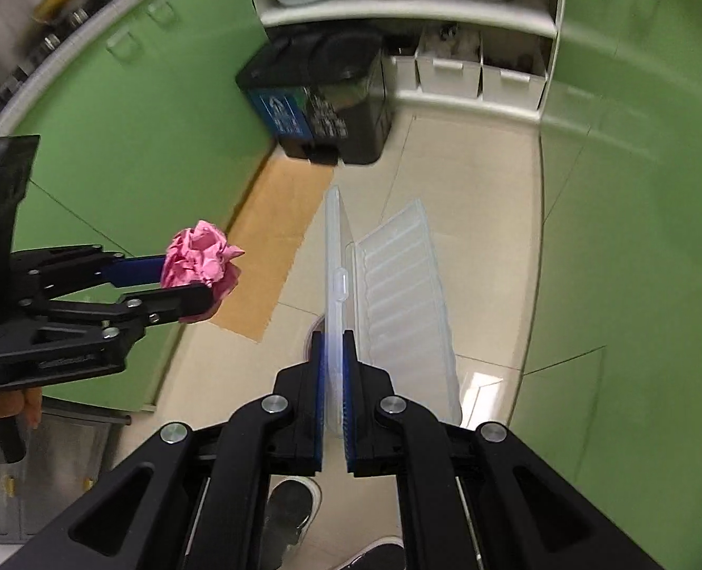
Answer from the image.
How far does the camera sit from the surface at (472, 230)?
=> 842 mm.
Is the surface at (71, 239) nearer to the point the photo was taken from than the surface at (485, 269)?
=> Yes.
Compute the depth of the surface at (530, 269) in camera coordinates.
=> 768 mm.
